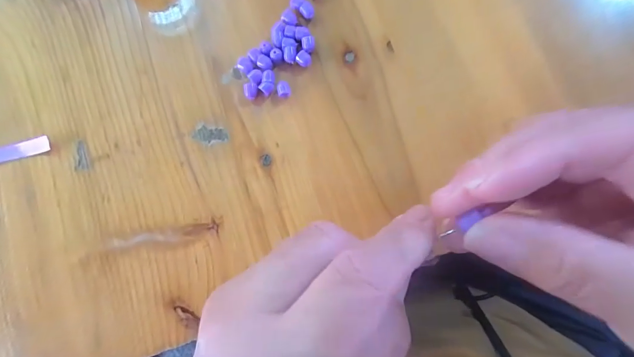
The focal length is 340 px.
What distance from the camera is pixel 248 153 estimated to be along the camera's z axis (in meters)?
0.21

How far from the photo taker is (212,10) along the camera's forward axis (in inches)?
9.06

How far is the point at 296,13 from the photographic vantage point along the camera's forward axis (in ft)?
0.71

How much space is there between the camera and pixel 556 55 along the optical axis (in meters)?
0.20

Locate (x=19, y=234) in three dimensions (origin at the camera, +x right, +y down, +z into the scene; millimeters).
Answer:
(-203, 38, 229)

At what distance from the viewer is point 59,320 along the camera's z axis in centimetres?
22.0

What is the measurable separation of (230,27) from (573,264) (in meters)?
0.23

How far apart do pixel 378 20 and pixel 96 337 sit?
0.27 meters

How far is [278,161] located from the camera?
212 mm

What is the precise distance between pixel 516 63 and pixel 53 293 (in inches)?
12.87

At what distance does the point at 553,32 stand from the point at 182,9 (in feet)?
0.78

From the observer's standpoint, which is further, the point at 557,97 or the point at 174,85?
the point at 174,85

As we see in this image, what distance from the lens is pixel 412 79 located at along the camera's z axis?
8.20 inches

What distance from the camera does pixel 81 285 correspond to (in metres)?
0.22

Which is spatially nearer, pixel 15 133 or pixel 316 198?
pixel 316 198

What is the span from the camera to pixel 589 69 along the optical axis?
0.641 ft

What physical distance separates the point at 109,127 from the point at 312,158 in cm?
14.2

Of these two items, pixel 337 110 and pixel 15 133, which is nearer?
pixel 337 110

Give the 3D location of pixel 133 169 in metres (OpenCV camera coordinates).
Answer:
(-0.122, -0.006, 0.224)

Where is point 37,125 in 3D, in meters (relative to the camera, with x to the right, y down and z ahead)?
(-0.198, -0.038, 0.238)

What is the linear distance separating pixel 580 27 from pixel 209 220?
0.25 meters
